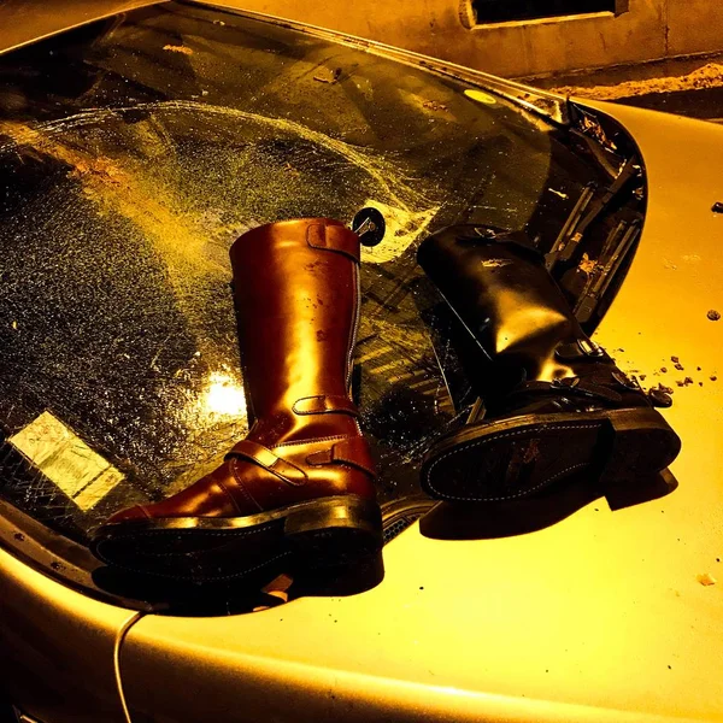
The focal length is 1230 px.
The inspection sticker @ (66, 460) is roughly 0.06 meters across.
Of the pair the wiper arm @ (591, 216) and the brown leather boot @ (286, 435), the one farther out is the wiper arm.
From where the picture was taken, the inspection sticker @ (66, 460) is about 1.32 meters away.
